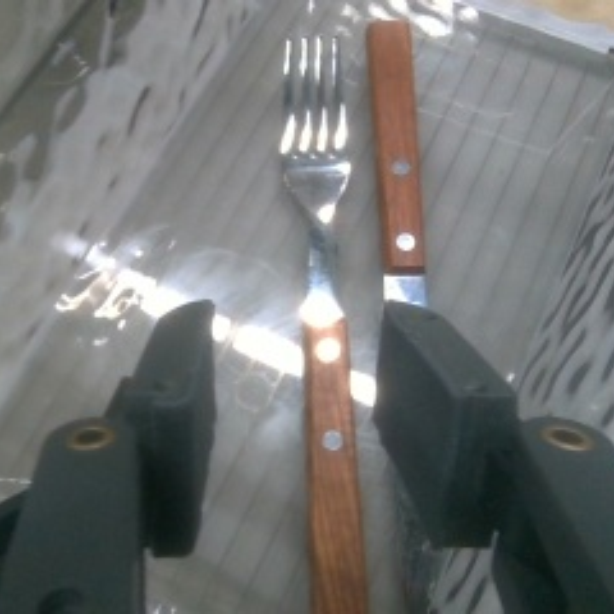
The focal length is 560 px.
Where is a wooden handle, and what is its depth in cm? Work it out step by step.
Location: (397, 141)
Edges: (377, 149), (418, 146)
Apparent size = √((418 − 377)² + (149 − 146)²) = 41 px
Physical size ≈ 1.4 cm
Distance from the camera = focal length × physical size ÷ apparent size = 560 × 1.4 ÷ 41 = 19.1 cm
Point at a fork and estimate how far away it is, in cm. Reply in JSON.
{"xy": [321, 193], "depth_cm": 20.2}
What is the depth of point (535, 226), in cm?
19.6
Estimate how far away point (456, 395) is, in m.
0.071
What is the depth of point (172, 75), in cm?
19.1
